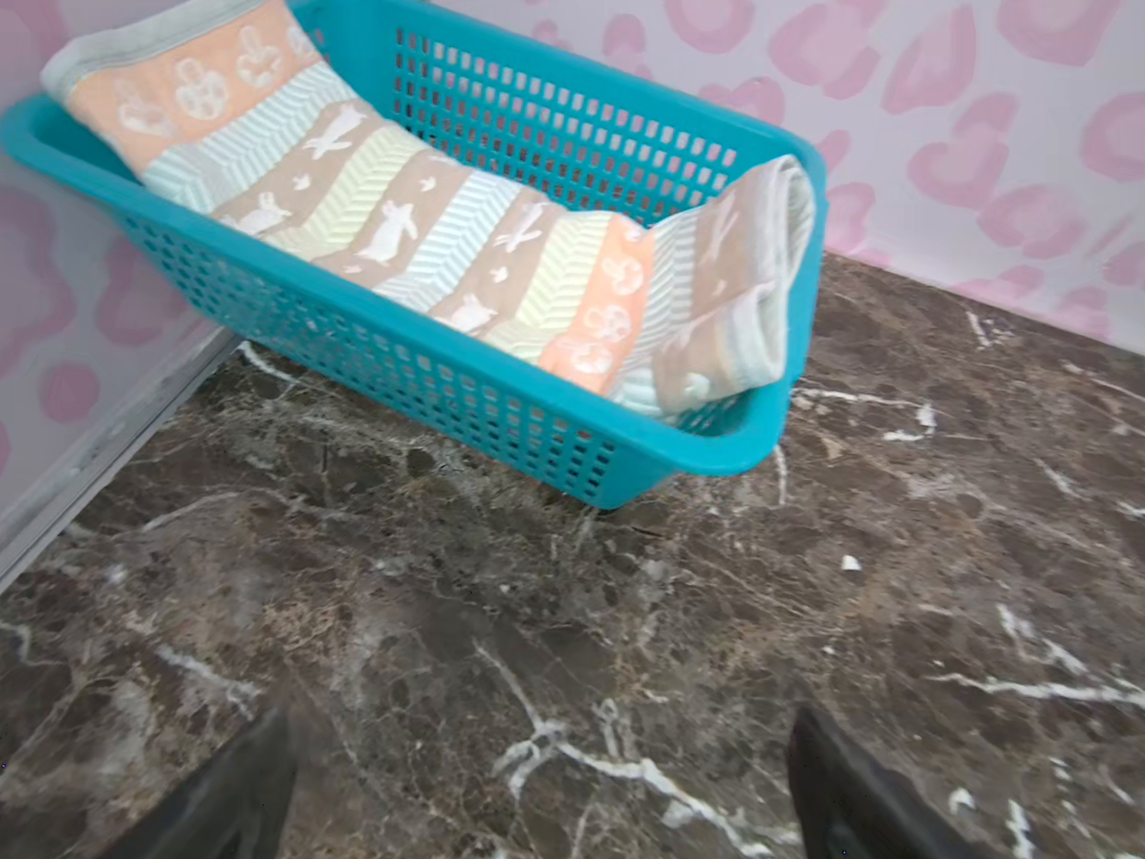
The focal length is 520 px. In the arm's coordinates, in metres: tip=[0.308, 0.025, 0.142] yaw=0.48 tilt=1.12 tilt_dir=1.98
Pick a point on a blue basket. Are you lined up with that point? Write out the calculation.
Blue basket: pixel (567, 125)
Where the gripper would land, going straight down: (480, 805)
Error right in the image ~ 0.035 m
Error up in the image ~ 0.363 m
Image right, in the arm's axes = (cos(yaw), sin(yaw)) = (cos(0.48), sin(0.48)) = (0.887, 0.462)
Image up, in the arm's axes = (-sin(yaw), cos(yaw)) = (-0.462, 0.887)
Move = error right * image right + error up * image up = 0.035 * (0.887, 0.462) + 0.363 * (-0.462, 0.887) = (-0.137, 0.338) m
New position = tip + move = (0.308, 0.025) + (-0.137, 0.338) = (0.171, 0.363) m
Distance to move = sqrt((-0.137)**2 + 0.338**2) = 0.365 m
Lined up (within 0.02 m)? 0.365 >= 0.02, so no
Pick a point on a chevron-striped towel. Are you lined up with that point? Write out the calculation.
Chevron-striped towel: pixel (649, 314)
Where the gripper would land, going straight down: (480, 805)
Error right in the image ~ 0.074 m
Error up in the image ~ 0.201 m
Image right, in the arm's axes = (cos(yaw), sin(yaw)) = (cos(0.48), sin(0.48)) = (0.887, 0.462)
Image up, in the arm's axes = (-sin(yaw), cos(yaw)) = (-0.462, 0.887)
Move = error right * image right + error up * image up = 0.074 * (0.887, 0.462) + 0.201 * (-0.462, 0.887) = (-0.027, 0.212) m
New position = tip + move = (0.308, 0.025) + (-0.027, 0.212) = (0.281, 0.237) m
Distance to move = sqrt((-0.027)**2 + 0.212**2) = 0.214 m
Lined up (within 0.02 m)? 0.214 >= 0.02, so no
